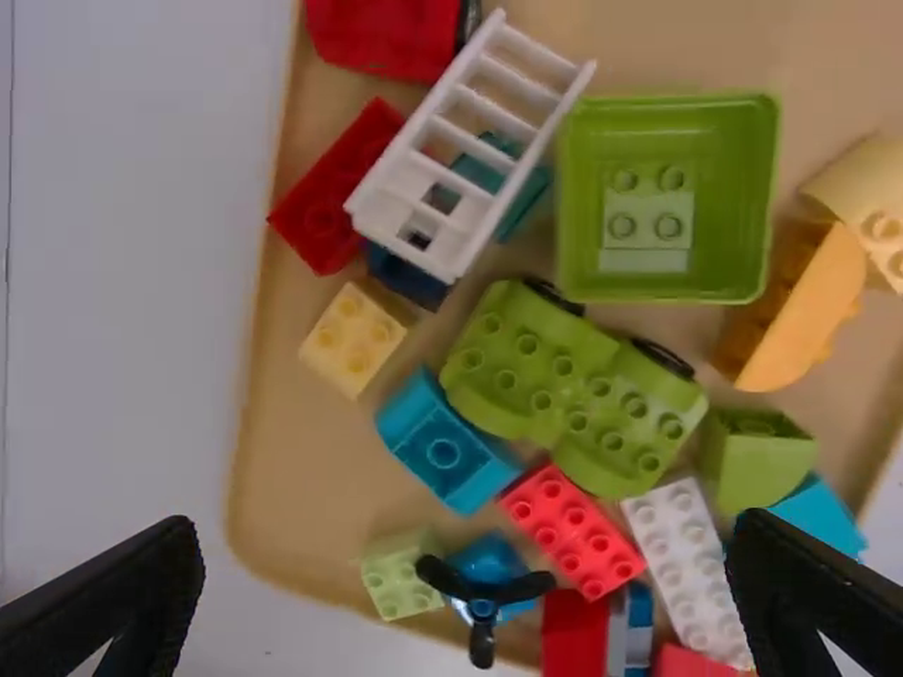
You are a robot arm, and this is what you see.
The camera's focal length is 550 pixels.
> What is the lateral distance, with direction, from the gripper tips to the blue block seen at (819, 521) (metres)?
0.134 m to the right
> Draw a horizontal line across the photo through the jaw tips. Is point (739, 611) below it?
yes
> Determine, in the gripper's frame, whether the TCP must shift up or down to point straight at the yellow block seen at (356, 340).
down
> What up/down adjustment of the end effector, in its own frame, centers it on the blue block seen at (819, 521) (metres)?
0.078 m down
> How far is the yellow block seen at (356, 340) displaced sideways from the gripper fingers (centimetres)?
4.3 cm to the left
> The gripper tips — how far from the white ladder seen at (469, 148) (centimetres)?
12.6 cm
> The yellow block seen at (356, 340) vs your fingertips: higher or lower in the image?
higher
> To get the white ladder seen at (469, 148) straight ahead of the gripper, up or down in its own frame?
up
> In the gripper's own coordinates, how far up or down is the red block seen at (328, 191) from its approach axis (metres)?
0.033 m up
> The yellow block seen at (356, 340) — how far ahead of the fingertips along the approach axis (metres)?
0.127 m
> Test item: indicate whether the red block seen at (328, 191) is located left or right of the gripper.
left
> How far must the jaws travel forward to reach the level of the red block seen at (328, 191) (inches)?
5.6 in
